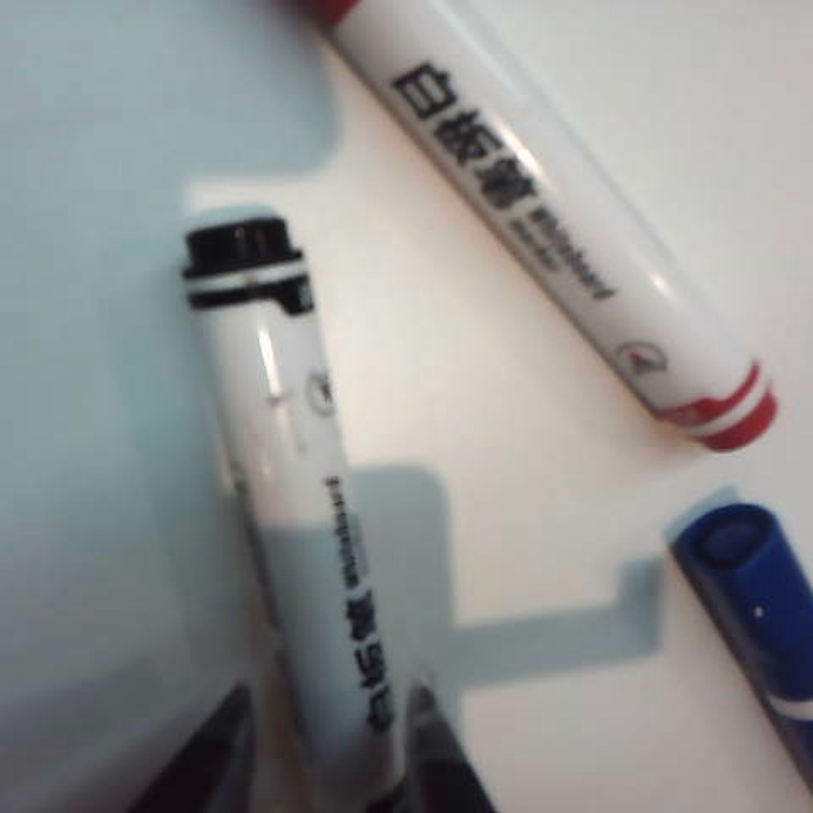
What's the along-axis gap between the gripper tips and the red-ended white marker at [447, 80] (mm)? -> 35
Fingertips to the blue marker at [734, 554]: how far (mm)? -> 66
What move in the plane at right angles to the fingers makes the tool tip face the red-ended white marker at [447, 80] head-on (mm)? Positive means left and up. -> [-14, 69]
